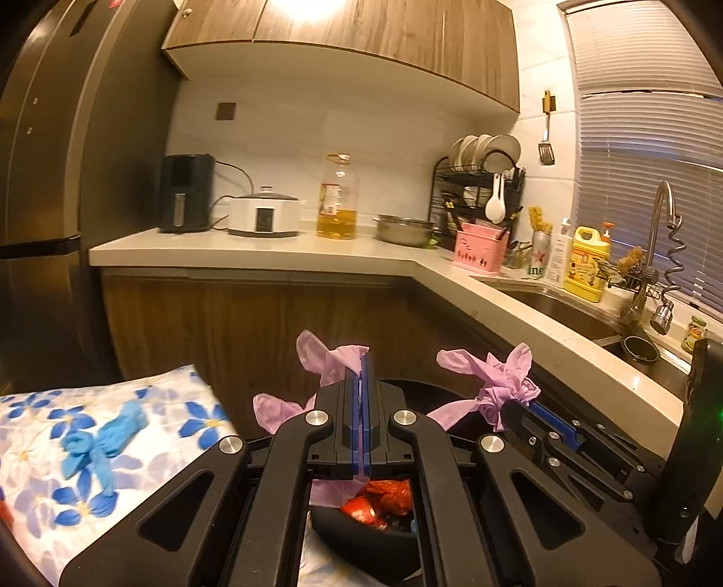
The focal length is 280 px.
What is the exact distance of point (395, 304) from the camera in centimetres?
85.0

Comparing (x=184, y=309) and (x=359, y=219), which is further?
(x=359, y=219)

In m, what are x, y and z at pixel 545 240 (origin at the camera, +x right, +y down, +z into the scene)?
(0.681, -0.201, 0.848)

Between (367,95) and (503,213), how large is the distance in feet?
2.790

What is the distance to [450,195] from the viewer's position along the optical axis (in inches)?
48.38

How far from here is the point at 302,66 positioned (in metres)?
0.857

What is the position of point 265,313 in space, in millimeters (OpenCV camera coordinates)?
(-261, 50, 750)

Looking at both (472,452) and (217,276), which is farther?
(217,276)

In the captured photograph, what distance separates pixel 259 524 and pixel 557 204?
46.63 inches

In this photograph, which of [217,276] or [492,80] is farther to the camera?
[492,80]

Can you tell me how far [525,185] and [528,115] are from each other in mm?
350

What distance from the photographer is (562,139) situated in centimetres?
74.9

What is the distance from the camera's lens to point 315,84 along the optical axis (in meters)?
1.022

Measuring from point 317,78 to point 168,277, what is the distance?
3.507 feet

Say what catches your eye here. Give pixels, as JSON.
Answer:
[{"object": "purple bag", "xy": [329, 356]}]

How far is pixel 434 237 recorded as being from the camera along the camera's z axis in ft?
4.280

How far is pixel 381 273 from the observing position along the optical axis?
2.564 ft

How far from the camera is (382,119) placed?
3.810ft
